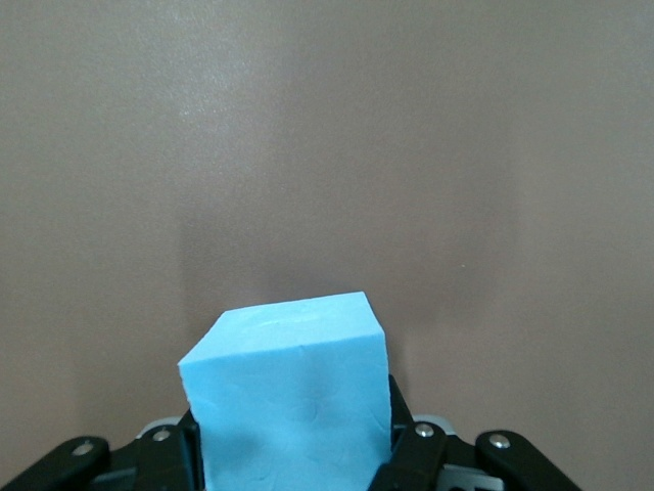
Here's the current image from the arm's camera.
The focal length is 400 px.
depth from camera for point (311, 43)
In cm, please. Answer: 16.4
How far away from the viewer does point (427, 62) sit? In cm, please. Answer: 16.6
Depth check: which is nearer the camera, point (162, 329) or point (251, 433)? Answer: point (251, 433)
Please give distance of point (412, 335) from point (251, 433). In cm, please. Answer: 8.9
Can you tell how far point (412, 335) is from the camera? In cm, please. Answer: 17.7
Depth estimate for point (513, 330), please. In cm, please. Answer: 17.9
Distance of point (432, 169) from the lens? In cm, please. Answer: 17.1
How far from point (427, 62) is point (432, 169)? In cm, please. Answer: 4.5
